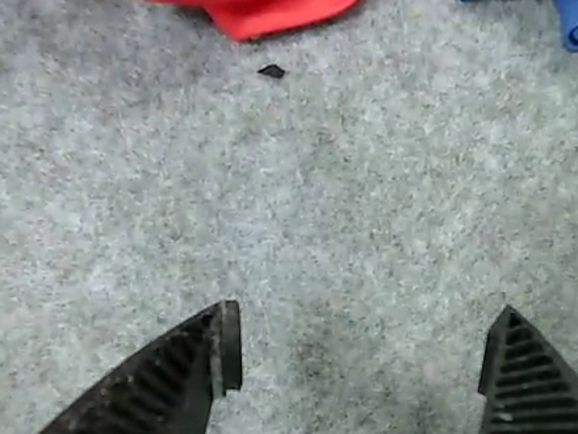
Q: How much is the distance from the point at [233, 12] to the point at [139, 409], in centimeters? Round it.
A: 13 cm.
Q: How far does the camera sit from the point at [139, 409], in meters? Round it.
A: 0.10 m.
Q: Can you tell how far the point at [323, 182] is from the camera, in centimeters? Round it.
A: 19 cm.
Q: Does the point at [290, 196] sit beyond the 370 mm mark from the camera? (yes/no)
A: No.
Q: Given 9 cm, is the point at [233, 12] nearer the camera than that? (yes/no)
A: No.
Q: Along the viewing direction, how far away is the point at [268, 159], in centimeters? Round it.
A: 20 cm.
